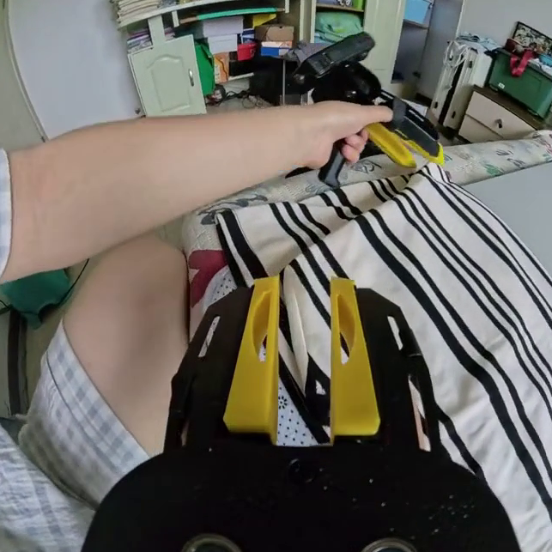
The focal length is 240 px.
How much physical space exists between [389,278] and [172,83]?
7.639ft

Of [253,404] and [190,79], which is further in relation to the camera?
[190,79]

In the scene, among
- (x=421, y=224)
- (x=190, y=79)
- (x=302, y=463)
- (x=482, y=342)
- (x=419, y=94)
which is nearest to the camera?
(x=302, y=463)

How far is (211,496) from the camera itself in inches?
1.51

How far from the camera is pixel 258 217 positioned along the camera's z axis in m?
0.357

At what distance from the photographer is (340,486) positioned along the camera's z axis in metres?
0.039

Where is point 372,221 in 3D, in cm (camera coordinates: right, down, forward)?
(13.8, -7.9, 32.8)

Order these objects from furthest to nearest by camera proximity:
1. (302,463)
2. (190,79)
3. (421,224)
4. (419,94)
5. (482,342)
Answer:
(419,94), (190,79), (421,224), (482,342), (302,463)

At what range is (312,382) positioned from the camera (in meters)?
0.238

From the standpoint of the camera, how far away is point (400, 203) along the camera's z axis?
34.8 cm

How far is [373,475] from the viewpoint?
39 mm

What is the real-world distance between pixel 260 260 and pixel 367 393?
0.262m

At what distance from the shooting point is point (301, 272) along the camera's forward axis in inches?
11.45

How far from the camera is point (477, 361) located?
21.4cm

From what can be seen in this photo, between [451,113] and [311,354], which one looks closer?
[311,354]

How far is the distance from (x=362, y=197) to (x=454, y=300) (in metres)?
0.215

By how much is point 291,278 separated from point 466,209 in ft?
1.156

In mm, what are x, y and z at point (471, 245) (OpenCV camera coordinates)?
(308, -53, 304)

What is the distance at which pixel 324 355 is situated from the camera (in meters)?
0.236

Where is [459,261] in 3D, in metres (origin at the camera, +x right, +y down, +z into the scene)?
(0.267, -0.024, 0.291)

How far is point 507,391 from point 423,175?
0.389 m

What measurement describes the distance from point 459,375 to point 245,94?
10.393ft

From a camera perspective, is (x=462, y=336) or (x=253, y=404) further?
(x=462, y=336)
